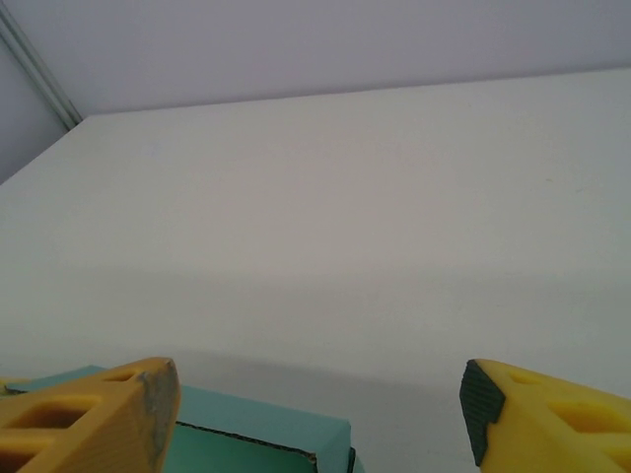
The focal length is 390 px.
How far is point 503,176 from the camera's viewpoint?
39.7cm

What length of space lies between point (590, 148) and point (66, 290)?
0.577 m

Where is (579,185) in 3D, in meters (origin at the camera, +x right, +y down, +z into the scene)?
(0.251, -0.048, 0.366)

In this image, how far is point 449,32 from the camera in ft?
1.718

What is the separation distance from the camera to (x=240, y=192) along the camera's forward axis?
0.476 metres

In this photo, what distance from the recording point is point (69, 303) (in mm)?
396

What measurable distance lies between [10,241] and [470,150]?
1.960ft

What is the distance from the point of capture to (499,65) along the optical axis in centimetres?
53.8

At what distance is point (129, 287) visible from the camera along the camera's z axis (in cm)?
39.4

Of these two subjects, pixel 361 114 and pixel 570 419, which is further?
pixel 361 114

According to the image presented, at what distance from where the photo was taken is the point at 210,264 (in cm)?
39.3

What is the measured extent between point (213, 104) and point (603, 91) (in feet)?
1.937

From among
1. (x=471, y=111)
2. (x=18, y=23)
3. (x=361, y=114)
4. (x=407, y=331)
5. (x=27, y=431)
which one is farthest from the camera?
(x=18, y=23)

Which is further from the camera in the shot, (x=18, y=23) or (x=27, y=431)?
(x=18, y=23)

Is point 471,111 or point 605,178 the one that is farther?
point 471,111

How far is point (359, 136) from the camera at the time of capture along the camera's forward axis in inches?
20.16

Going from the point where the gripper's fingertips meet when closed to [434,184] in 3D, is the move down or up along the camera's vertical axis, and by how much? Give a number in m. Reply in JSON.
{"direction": "up", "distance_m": 0.090}

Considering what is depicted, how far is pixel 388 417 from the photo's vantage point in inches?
9.90

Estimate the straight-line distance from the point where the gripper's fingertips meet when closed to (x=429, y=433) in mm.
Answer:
184

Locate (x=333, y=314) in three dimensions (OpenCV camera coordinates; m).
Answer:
(0.013, 0.065, 0.318)

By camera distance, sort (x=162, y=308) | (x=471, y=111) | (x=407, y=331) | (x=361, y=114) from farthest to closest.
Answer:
(x=361, y=114)
(x=471, y=111)
(x=162, y=308)
(x=407, y=331)

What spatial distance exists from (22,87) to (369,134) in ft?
2.189

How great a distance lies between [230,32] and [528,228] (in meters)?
0.516

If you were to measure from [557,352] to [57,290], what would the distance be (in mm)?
472

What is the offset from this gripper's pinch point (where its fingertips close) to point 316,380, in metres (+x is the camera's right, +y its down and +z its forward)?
(-0.002, 0.070, 0.186)

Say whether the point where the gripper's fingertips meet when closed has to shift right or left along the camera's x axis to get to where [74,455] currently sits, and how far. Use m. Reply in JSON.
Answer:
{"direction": "left", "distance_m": 0.038}

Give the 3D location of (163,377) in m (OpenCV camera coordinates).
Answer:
(-0.035, 0.032, 0.087)
